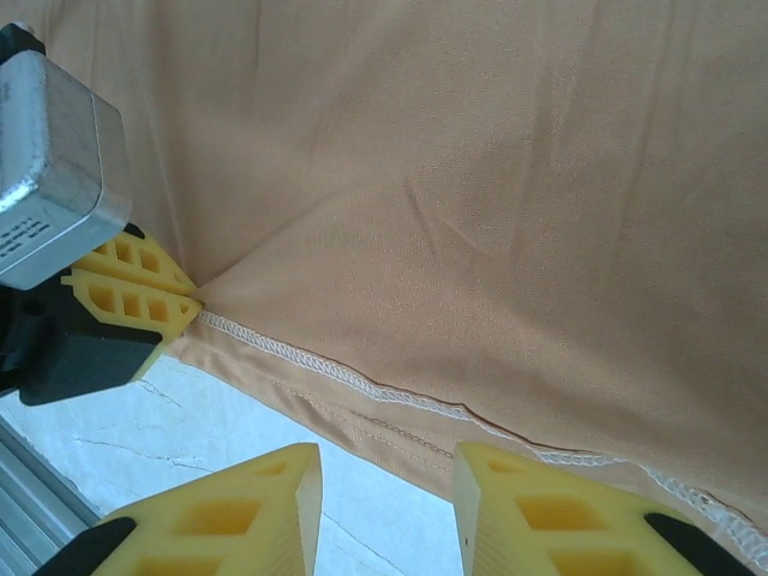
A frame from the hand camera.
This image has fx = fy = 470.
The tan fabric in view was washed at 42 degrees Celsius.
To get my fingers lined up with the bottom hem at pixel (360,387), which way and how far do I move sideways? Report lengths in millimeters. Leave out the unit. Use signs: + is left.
9
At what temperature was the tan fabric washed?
The tan fabric was washed at 42 degrees Celsius.
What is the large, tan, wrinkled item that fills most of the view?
It is a piece of fabric, possibly a garment, with a stitched hem.
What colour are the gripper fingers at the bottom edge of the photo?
Yellow
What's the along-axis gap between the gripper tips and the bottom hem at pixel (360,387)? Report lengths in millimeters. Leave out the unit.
75
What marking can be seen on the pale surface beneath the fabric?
It has thin, dark, crack-like or vein-like lines running across it.
